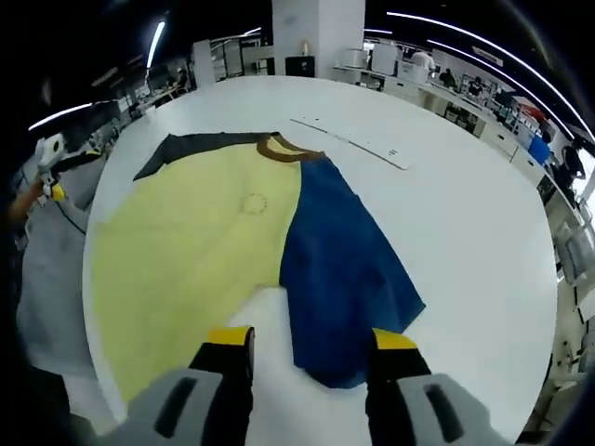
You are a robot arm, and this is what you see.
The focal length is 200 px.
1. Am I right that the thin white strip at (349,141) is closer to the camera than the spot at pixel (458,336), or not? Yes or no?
no
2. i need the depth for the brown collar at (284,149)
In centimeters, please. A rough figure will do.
31 centimeters
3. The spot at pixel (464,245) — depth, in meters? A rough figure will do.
0.20 meters
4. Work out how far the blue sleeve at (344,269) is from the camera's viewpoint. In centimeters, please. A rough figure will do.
17 centimeters
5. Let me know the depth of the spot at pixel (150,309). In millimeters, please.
151 millimeters
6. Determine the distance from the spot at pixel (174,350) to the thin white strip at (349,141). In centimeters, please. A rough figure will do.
41 centimeters
